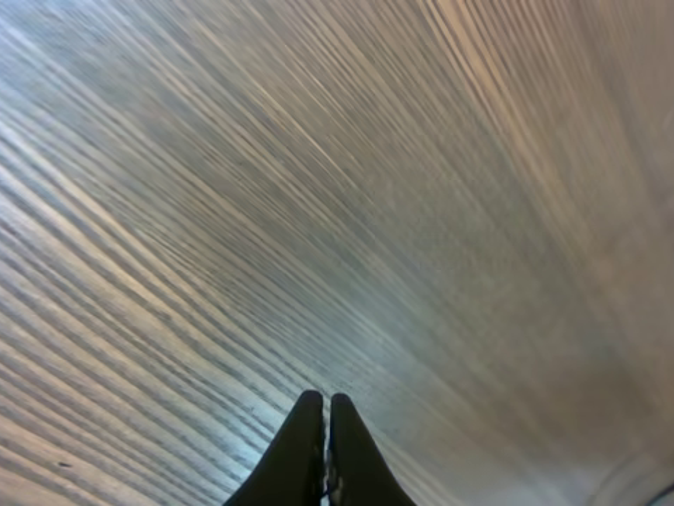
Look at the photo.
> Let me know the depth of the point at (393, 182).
172 mm
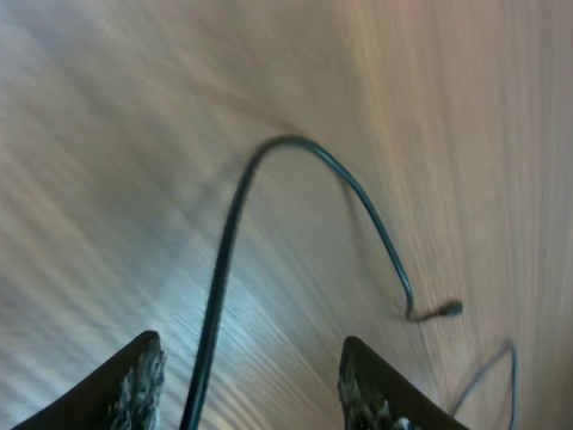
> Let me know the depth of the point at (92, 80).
105 mm
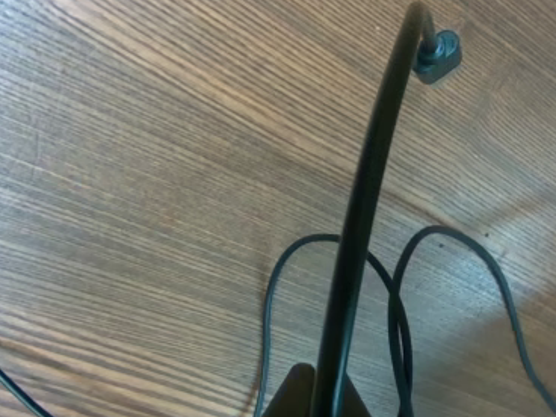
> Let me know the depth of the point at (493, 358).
302 mm
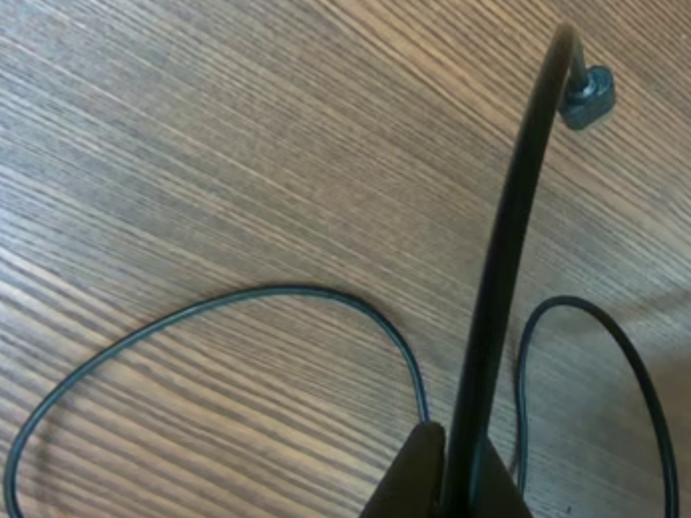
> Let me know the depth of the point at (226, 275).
236 mm
